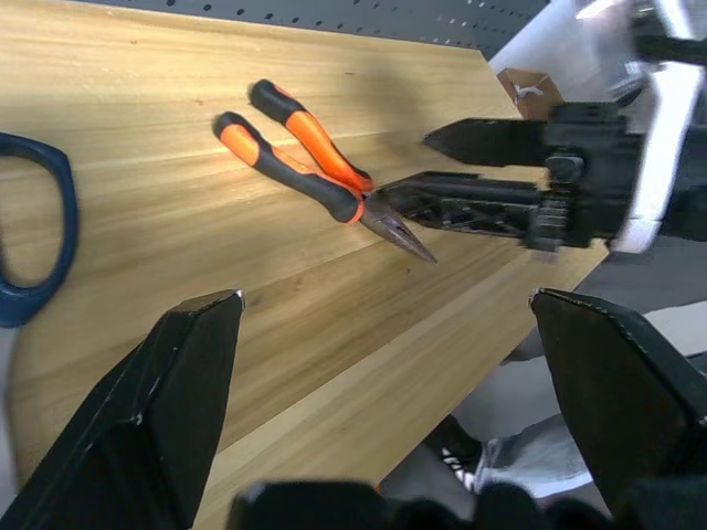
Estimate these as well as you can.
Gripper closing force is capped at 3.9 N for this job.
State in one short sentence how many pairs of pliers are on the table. There is one pair of pliers on the table.
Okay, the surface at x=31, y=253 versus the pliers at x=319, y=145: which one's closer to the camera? I'd say the surface at x=31, y=253.
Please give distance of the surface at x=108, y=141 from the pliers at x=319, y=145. It's about 11.6 cm.
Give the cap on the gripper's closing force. 3.9 N
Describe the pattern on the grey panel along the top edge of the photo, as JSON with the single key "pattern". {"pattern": "small round holes"}
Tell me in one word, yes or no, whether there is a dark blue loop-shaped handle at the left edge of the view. Yes
